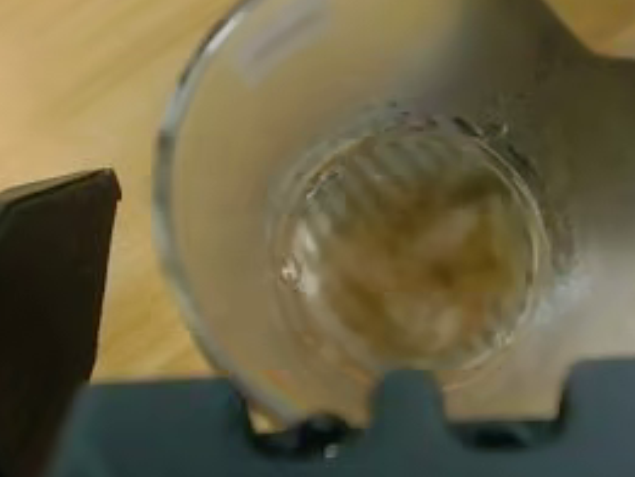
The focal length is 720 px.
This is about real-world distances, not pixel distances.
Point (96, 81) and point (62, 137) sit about 0.02 m from each other.
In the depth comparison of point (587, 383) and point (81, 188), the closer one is point (587, 383).
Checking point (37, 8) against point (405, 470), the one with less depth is point (405, 470).
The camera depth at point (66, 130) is 0.21 m.
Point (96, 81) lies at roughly 0.21 m from the camera.
